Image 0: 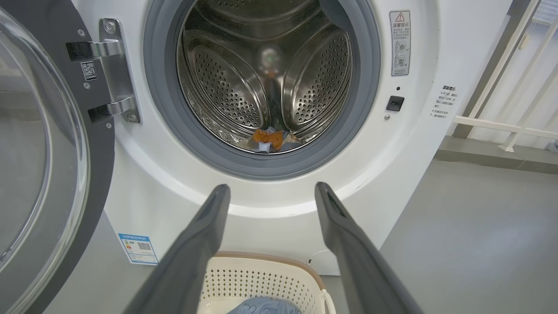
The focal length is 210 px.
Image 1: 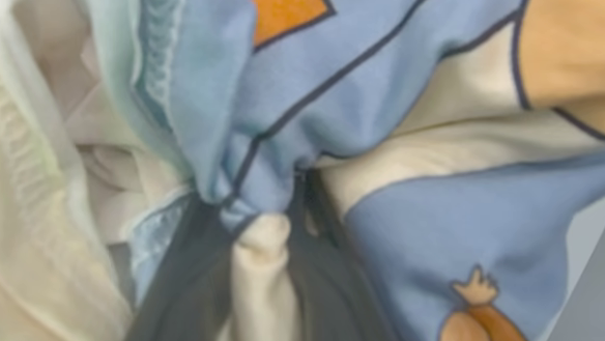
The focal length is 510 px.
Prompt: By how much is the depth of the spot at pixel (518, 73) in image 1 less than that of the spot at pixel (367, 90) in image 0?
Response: 22.9cm

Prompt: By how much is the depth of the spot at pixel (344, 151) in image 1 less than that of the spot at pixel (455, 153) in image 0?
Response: 112.8cm

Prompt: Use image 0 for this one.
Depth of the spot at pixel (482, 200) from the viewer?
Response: about 92.1cm

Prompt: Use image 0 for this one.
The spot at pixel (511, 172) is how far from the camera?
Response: about 117.3cm

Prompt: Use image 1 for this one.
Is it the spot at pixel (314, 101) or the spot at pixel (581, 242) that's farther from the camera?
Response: the spot at pixel (581, 242)

